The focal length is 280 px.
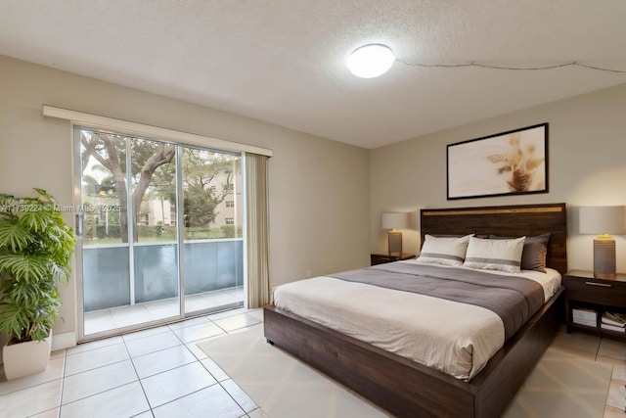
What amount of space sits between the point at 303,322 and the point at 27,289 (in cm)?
214

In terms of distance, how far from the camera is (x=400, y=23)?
1970mm

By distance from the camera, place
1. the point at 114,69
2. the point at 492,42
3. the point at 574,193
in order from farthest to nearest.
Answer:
the point at 574,193
the point at 114,69
the point at 492,42

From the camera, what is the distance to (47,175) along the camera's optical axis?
2.53m

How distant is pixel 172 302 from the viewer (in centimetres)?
359

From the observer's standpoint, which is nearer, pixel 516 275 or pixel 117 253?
pixel 516 275

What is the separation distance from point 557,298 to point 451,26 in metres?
2.80

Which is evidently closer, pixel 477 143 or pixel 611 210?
pixel 611 210

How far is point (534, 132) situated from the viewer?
347 cm

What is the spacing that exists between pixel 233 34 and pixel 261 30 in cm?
23

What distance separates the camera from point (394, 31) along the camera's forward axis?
6.73 feet

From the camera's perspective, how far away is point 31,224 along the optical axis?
2.08 metres

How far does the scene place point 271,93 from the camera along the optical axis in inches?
121

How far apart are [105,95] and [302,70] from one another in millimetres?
2019

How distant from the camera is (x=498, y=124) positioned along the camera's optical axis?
378 centimetres

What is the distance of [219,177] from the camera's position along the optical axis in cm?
390

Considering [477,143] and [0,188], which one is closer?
[0,188]

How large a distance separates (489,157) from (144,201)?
15.1 ft

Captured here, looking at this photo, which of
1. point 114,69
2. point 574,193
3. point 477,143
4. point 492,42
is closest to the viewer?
point 492,42

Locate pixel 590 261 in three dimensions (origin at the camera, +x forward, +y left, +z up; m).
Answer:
(3.12, -3.12, -0.59)

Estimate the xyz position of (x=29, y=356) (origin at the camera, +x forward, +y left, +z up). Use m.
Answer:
(2.16, 2.21, -1.15)

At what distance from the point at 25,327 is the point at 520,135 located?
17.9 feet

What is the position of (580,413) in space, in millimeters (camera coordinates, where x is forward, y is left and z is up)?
(1718, -1661, -1269)
